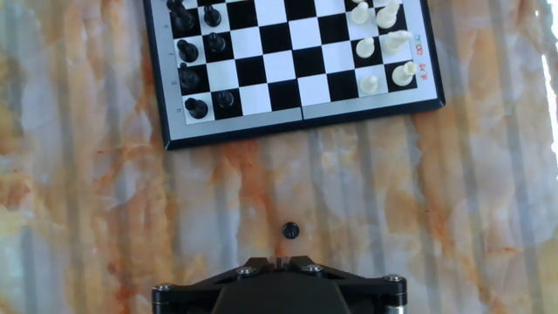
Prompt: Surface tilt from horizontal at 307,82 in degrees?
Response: 1

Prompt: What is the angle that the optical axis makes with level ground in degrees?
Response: 86

